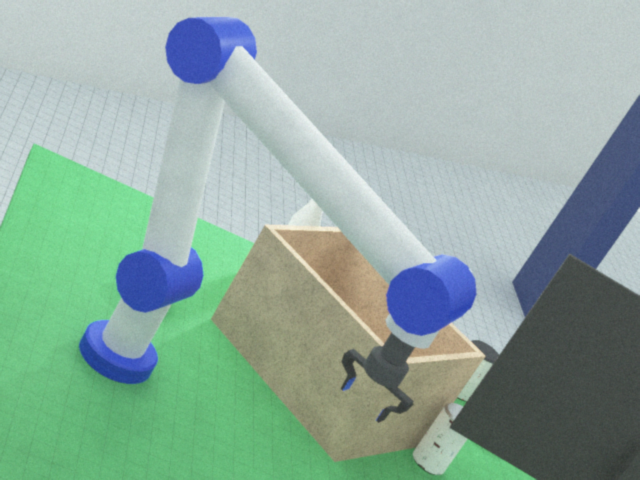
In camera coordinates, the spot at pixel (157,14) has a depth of 4.90 m.
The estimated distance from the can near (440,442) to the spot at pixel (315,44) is 3.34 m.
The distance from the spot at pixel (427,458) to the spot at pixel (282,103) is 0.77 m.
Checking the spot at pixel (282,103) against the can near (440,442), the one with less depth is the spot at pixel (282,103).
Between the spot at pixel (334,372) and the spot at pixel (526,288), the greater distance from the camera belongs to the spot at pixel (526,288).
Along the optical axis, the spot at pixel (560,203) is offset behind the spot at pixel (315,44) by 1.31 m.
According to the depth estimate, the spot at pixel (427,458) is 2.34 m from the camera.
